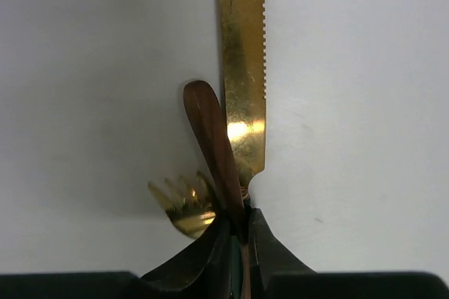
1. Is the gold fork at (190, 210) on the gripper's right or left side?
left
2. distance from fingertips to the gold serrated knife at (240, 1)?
0.090 m
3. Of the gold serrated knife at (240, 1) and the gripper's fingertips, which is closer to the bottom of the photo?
the gripper's fingertips
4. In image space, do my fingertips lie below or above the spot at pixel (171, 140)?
below
